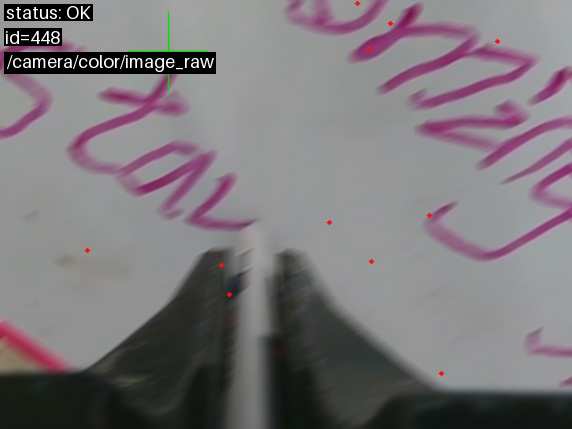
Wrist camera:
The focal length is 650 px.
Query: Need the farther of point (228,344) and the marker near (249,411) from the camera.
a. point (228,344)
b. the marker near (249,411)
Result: a
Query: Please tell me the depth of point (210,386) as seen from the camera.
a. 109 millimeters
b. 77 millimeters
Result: b
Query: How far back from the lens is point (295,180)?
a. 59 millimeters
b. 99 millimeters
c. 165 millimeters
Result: c
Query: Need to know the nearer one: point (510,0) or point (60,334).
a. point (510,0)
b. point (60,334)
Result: a
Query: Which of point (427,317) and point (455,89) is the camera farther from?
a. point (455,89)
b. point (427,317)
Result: b
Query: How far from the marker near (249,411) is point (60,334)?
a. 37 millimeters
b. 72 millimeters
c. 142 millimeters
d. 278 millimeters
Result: c
